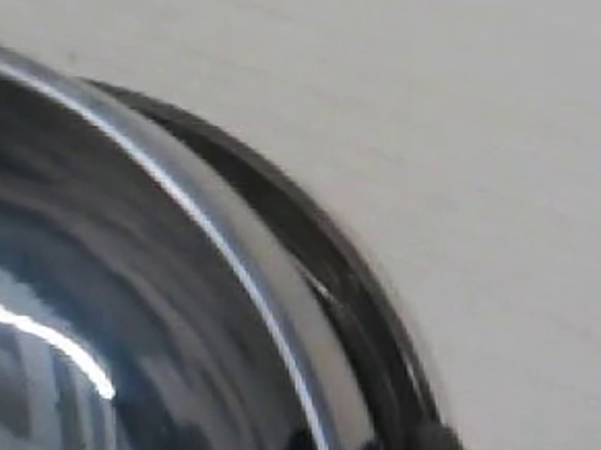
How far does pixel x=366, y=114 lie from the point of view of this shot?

207 millimetres.

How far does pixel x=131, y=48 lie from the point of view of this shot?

221 millimetres.

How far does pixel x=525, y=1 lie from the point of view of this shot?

201 millimetres.

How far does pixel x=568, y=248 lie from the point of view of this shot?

196 millimetres.

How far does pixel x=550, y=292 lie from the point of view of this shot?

196 millimetres.

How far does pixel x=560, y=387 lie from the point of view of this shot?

195 millimetres.

